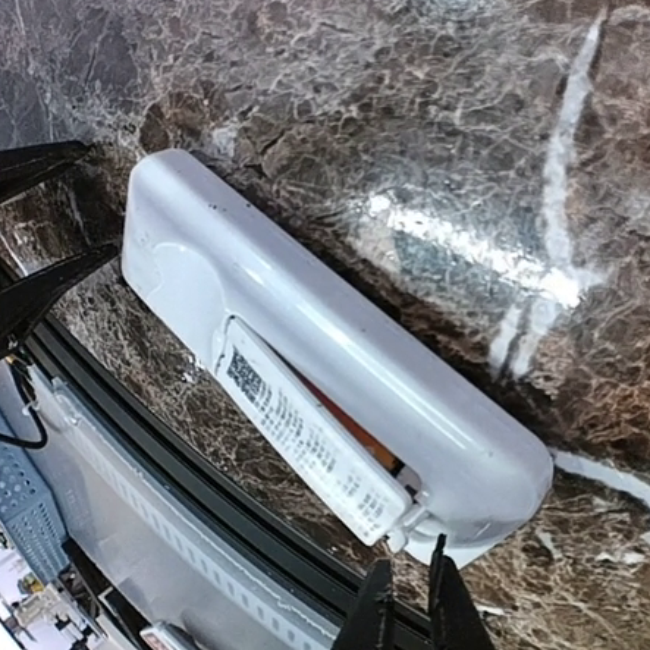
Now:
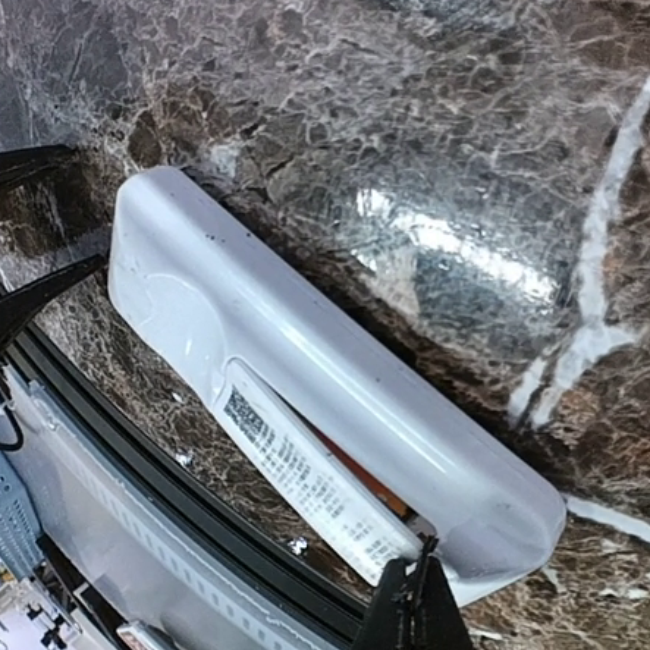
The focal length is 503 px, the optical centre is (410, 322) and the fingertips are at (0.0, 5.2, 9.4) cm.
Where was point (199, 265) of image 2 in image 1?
[201, 232]
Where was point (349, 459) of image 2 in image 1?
[339, 411]
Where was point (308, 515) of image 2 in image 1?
[304, 473]
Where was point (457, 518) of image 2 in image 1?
[442, 468]
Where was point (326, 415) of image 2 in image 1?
[316, 366]
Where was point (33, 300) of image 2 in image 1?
[49, 282]
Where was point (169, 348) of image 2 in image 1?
[176, 315]
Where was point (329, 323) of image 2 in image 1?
[318, 279]
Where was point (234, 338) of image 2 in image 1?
[232, 297]
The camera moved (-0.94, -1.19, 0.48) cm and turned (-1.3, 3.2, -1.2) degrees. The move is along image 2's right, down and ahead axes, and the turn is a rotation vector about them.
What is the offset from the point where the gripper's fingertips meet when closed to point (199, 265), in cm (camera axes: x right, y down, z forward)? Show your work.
Same point in image 1: (201, 232)
Lens distortion: too large to triangulate
Estimated depth ≈ 10.0 cm
Right of the camera ≈ -4.5 cm
Down from the camera ≈ -1.2 cm
Offset = (right, down, depth) − fingertips = (-4.5, -1.2, 10.0) − (0.0, 5.2, 9.4) = (-4.5, -6.4, 0.6) cm
Would closing now pinch that exact spot? no
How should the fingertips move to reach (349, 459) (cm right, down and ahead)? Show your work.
Same point in image 1: (339, 411)
Lens distortion: small
Corrected for the turn = (339, 411) rotated by (1.3, -3.2, 1.2) degrees = (309, 398)
Shift in y = 398 − 459 = -61 px
Pixels from centre = 398 − 322 = 76 px
Depth = (focal length × move down − pixels from centre × move ahead) ÷ shift = (503 × (-1.19) − 76 × 0.48) ÷ (-61) = (-598.57 − 36.48) ÷ (-61) = -635.05 ÷ (-61) = 10.4 cm
Right of the camera = (x − centre x) × depth ÷ focal length = (349 − 410) × 10.4 ÷ 503 = -1.3 cm
Down from the camera = (y − centre y) × depth ÷ focal length = (459 − 322) × 10.4 ÷ 503 = 2.8 cm
Offset = (right, down, depth) − fingertips = (-1.3, 2.8, 10.4) − (0.0, 5.2, 9.4) = (-1.3, -2.4, 1.0) cm
Would closing now pinch that exact spot? no
